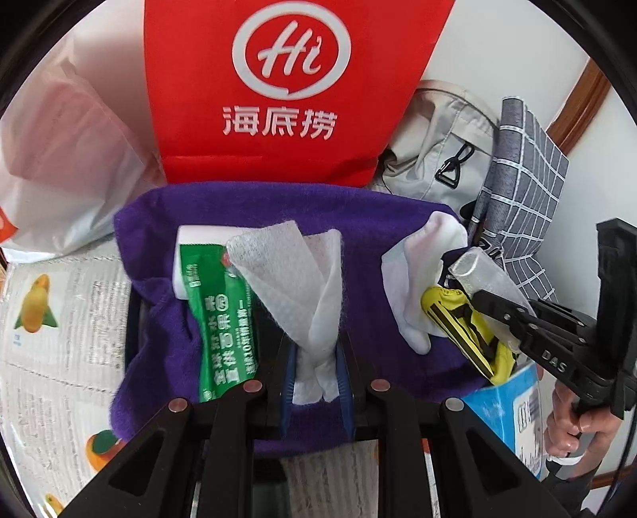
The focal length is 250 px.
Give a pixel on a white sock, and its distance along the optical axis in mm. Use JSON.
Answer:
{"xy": [414, 271], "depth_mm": 187}

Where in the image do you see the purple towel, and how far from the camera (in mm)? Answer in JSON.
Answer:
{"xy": [370, 303], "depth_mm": 216}

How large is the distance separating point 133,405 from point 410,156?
34.5 centimetres

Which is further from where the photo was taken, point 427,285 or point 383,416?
point 427,285

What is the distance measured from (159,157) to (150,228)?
97 millimetres

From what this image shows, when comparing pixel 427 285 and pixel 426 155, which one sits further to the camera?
pixel 426 155

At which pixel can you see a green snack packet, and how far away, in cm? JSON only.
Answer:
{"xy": [223, 319], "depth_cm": 14.7}

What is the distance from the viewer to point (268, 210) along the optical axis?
217 millimetres

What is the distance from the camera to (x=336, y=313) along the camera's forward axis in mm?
115

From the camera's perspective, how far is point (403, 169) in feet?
0.90

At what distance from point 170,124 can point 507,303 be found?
1.027 feet

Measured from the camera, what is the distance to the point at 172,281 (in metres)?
0.15

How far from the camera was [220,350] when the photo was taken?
0.14 m

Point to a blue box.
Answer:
(514, 414)

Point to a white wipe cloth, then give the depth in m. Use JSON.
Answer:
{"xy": [295, 279], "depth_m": 0.115}

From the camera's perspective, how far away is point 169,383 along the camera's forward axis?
140 mm

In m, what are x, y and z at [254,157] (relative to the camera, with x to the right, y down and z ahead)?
(-0.055, -0.110, 0.203)

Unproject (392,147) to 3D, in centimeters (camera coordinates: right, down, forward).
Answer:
(8.9, -14.8, 24.2)

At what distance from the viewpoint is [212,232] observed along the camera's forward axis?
164mm

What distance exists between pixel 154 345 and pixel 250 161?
0.18 metres

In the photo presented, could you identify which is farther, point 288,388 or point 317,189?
point 317,189

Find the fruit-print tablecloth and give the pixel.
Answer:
(60, 319)

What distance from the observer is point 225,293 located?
5.90 inches
